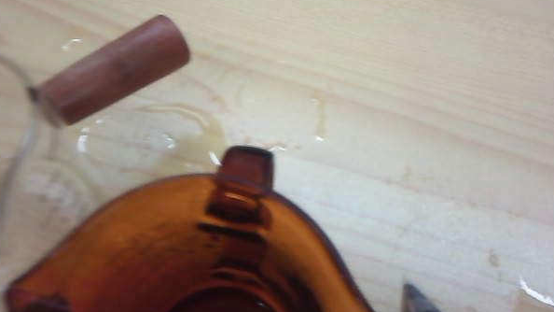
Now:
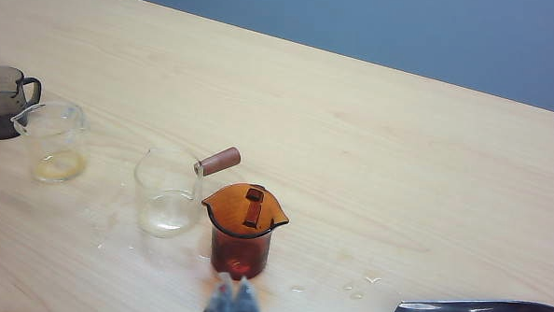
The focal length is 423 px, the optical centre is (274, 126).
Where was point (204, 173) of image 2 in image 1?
[68, 114]
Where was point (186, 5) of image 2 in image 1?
out of view
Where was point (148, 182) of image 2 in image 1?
out of view
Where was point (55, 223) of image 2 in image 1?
out of view
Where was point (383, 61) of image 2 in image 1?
out of view
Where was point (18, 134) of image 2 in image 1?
out of view
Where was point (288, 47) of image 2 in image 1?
out of view
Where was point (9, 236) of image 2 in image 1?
out of view
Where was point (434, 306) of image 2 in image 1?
out of view
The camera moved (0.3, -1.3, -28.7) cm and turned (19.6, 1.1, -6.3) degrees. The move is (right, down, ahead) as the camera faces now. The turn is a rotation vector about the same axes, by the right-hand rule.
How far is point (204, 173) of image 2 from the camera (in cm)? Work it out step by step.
In image 1: (68, 114)
Lens distortion: small
Corrected for the turn = (68, 114) rotated by (-19.6, -1.1, 6.3) degrees = (43, 239)
Shift in x = 43 - 204 = -161 px
Pixels from centre = 43 - 274 = -231 px
Depth = (focal length × move right - pixels from centre × move ahead) / shift = (423 × 0.3 - (-231) × (-28.7)) / (-161) = (126.9 - 6629.7) / (-161) = -6502.8 / (-161) = 40.4 cm
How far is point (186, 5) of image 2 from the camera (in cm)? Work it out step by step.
In image 1: out of view, so can't triangulate
Estimated depth ≈ 81.9 cm
